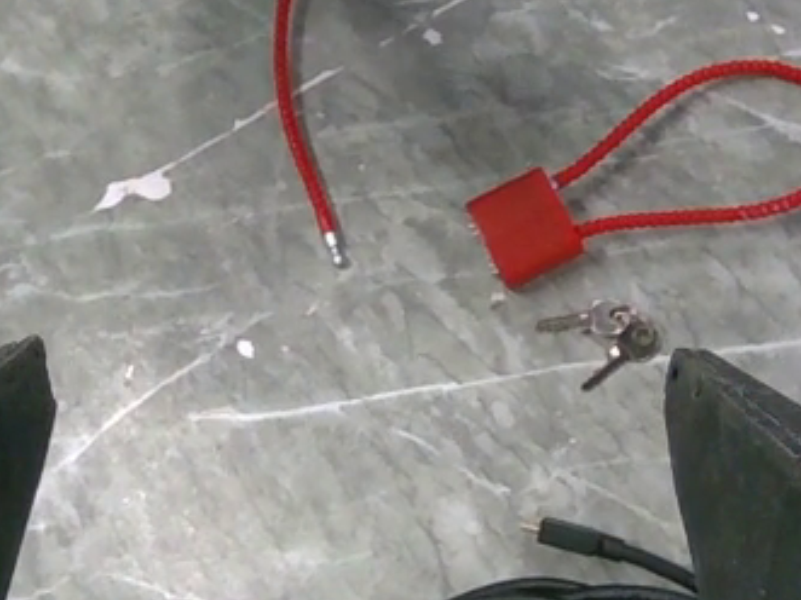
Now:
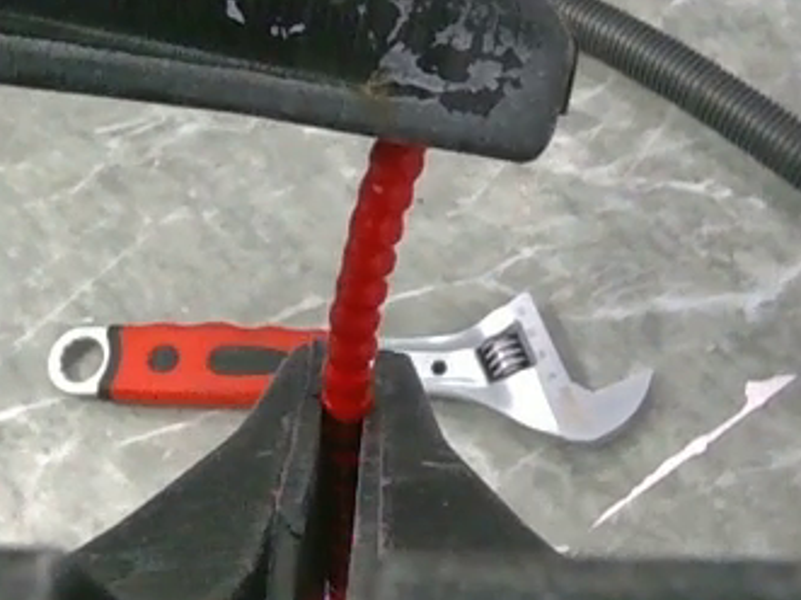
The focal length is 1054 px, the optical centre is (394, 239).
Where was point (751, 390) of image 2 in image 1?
out of view
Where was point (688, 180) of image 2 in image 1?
out of view
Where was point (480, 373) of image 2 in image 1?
out of view
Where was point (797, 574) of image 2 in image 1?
on the gripper
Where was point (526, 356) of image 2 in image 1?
out of view
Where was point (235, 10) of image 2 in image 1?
moved
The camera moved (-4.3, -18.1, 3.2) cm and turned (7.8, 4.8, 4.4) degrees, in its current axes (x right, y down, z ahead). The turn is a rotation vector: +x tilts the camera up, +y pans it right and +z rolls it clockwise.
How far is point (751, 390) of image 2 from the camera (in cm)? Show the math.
Match in image 1: out of view, so can't triangulate
Depth ≈ 42.0 cm
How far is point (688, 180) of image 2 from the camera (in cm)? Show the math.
Match in image 1: out of view, so can't triangulate
Depth ≈ 46.4 cm
